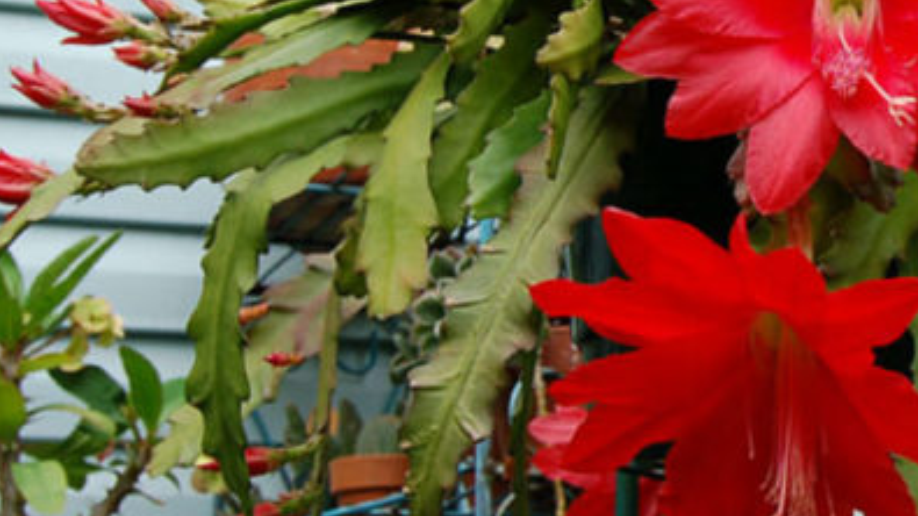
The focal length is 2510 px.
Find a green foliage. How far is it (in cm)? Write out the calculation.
Position in the image: (503, 305)
Endpoints: (410, 514), (610, 96)
Span in pixels = sqrt((610 - 410)**2 + (514 - 96)**2) = 463 px
Real span ~ 15.7 cm
Depth = focal length * real span / span in pixels = 2510 * 15.7 / 463 = 85.1 cm
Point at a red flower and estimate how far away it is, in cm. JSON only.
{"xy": [754, 391], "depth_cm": 78.8}
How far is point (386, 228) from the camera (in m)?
0.883
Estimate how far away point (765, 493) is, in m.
0.787
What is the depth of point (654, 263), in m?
0.742
